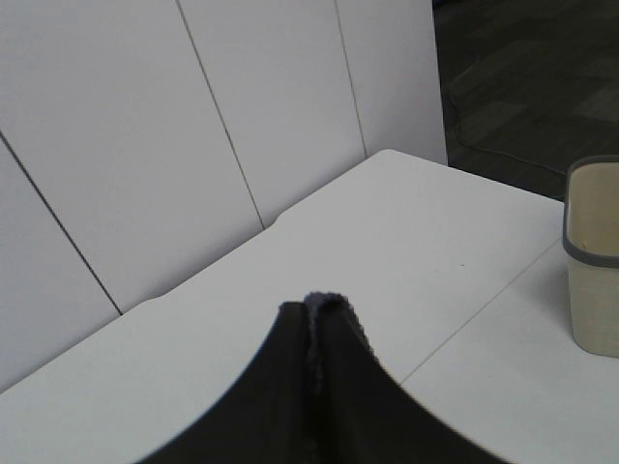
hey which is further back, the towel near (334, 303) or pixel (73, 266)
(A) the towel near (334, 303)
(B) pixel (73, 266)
(B) pixel (73, 266)
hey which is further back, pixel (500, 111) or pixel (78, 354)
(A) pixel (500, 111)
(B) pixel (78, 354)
(A) pixel (500, 111)
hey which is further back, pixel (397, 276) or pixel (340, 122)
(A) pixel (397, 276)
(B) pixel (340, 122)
(B) pixel (340, 122)
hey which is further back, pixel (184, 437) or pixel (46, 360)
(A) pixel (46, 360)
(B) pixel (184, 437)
(A) pixel (46, 360)
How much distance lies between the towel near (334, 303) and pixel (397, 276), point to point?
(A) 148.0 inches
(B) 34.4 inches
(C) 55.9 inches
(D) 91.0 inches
(B) 34.4 inches
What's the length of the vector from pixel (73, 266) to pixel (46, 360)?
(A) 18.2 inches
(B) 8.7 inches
(B) 8.7 inches
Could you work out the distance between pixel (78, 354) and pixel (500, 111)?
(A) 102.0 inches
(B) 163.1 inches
(A) 102.0 inches
